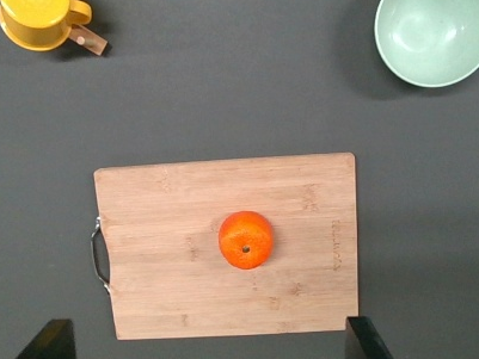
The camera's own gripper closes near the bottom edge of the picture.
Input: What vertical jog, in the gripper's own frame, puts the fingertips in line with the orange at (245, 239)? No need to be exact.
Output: It's 5 centimeters down in the gripper's frame.
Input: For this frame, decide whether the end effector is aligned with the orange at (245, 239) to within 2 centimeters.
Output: no
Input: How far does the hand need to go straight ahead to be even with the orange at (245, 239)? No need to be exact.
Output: Close to 38 centimeters.
